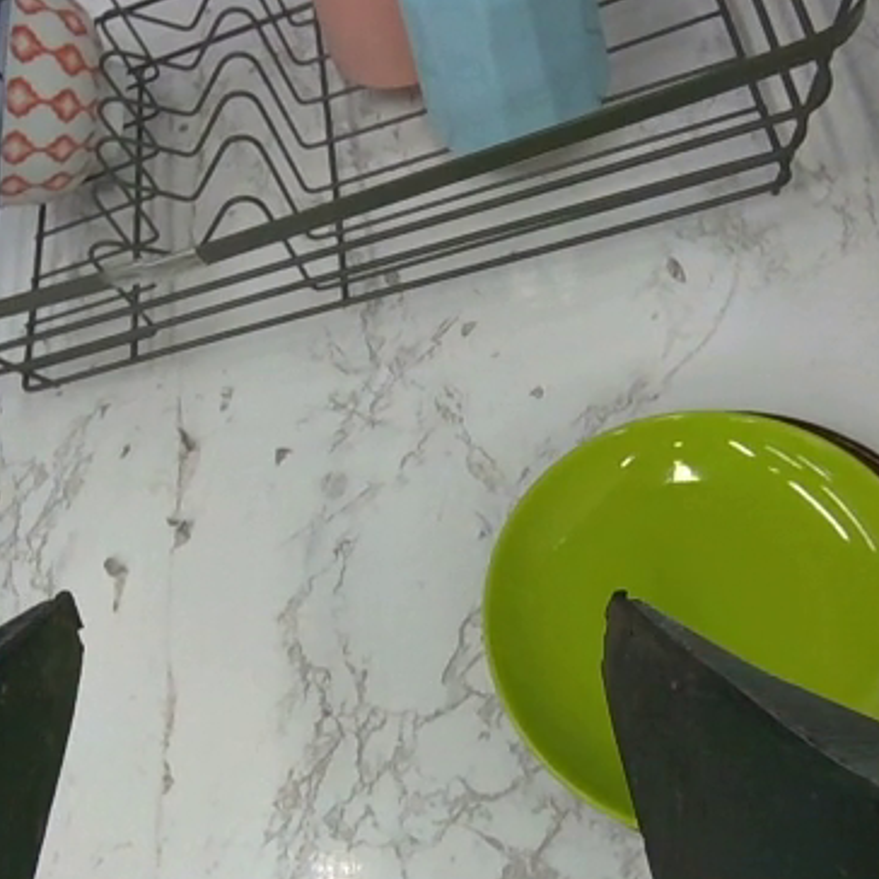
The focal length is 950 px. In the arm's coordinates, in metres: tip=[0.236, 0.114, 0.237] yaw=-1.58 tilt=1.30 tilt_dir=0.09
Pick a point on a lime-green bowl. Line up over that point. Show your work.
Lime-green bowl: at (718, 575)
Going straight down, the gripper lands at: (551, 788)
Gap right in the image ≈ 0.068 m
Gap up in the image ≈ 0.069 m
Image right, in the arm's axes = (cos(yaw), sin(yaw)) = (cos(-1.58), sin(-1.58)) = (-0.009, -1.000)
Image up, in the arm's axes = (-sin(yaw), cos(yaw)) = (1.000, -0.009)
Move = gap right × image right + gap up × image up = 0.068 × (-0.009, -1.000) + 0.069 × (1.000, -0.009) = (0.068, -0.069) m
Goal = tip + move = (0.236, 0.114) + (0.068, -0.069) = (0.304, 0.045) m
Length of the move = √(0.068² + (-0.069)²) = 0.097 m
Lined up to begin with (within 0.02 m)? 0.097 ≥ 0.02, so no
